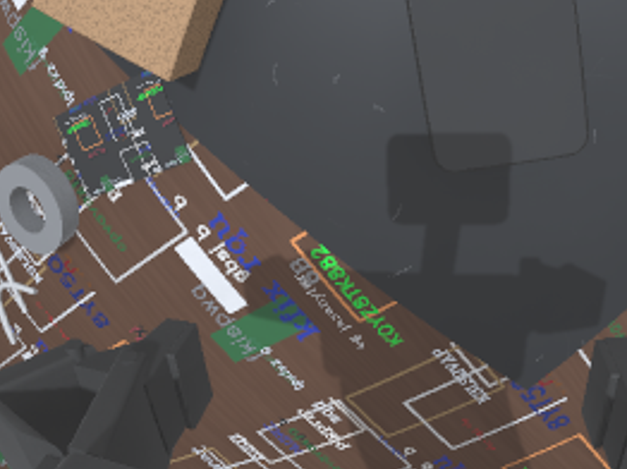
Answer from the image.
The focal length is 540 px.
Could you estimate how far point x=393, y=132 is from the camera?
~26.0 centimeters
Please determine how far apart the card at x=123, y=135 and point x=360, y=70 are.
~14.4 centimeters
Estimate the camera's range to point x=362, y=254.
~29.6 centimeters
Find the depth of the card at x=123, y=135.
~29.9 centimeters
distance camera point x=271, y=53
~25.7 centimeters
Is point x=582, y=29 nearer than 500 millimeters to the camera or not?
yes
